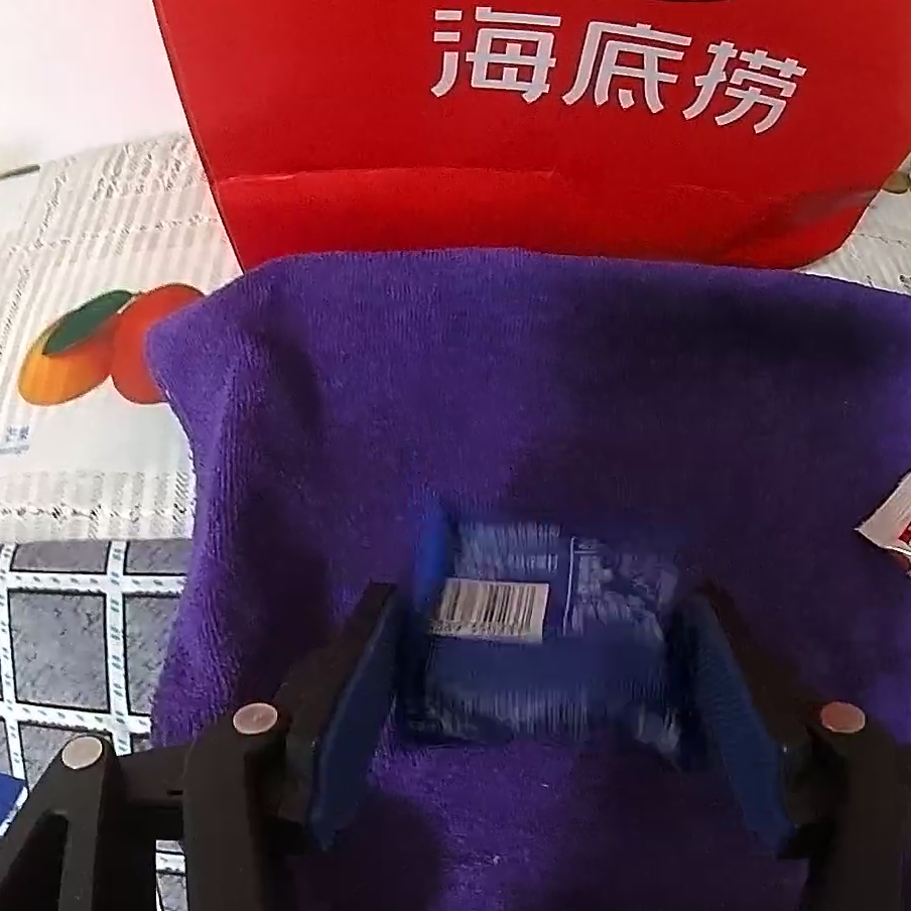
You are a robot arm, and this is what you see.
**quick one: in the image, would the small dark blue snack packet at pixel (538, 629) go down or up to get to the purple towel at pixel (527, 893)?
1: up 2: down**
2

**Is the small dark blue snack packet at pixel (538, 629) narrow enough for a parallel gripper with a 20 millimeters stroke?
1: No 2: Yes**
1

